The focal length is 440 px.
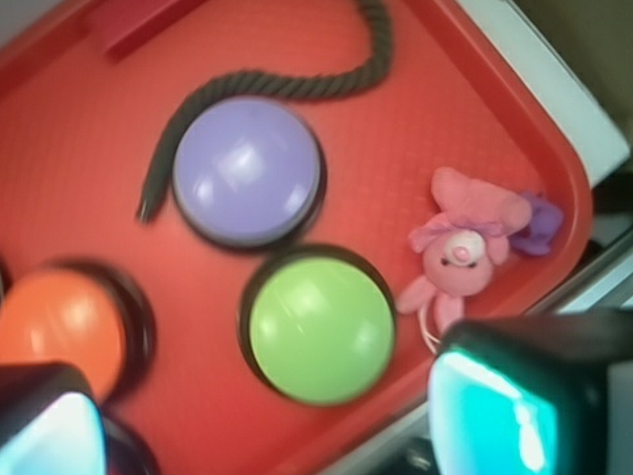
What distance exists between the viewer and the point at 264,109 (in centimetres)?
22.2

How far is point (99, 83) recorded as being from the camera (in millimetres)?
249

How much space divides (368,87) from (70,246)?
200 millimetres

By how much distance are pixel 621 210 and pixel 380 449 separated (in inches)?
7.80

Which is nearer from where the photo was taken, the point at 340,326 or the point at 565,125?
the point at 340,326

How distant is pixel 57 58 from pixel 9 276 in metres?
0.138

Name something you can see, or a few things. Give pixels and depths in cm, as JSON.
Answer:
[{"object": "snake", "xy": [264, 84], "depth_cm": 24.6}, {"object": "green button", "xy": [322, 326], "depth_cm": 21.6}]

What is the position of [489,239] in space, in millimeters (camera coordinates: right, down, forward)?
(87, 1, 226)

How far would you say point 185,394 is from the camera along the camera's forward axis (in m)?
0.238

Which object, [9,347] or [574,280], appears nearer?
[9,347]

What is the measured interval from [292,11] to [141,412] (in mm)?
255

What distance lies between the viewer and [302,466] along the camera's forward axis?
233 mm

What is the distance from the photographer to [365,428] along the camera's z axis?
9.29 inches

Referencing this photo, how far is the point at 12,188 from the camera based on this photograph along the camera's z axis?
0.790 feet

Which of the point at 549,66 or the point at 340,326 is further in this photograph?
the point at 549,66

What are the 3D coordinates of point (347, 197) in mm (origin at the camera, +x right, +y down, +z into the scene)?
(18, -23, 252)

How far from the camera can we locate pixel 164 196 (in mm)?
246

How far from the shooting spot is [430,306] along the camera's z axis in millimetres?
249
